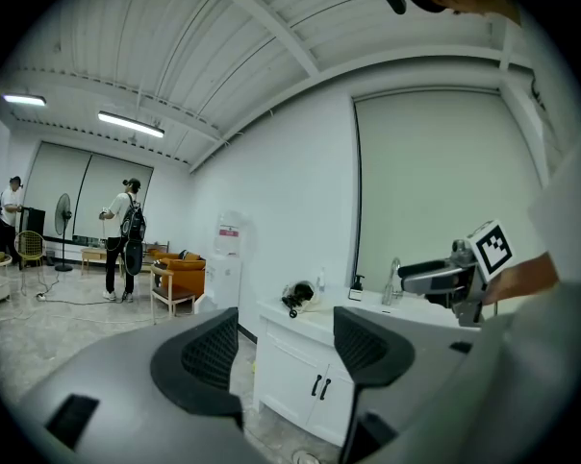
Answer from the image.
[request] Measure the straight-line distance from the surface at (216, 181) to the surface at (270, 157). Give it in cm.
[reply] Somewhere around 137 centimetres.
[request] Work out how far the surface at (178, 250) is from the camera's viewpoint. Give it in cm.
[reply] About 329 centimetres.
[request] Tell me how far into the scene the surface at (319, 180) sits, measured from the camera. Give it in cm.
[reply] Roughly 108 centimetres.
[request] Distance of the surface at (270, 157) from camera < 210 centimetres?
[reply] yes
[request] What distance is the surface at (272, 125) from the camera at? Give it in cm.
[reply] It's about 161 centimetres away.
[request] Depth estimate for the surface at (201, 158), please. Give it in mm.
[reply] It's roughly 2781 millimetres from the lens.
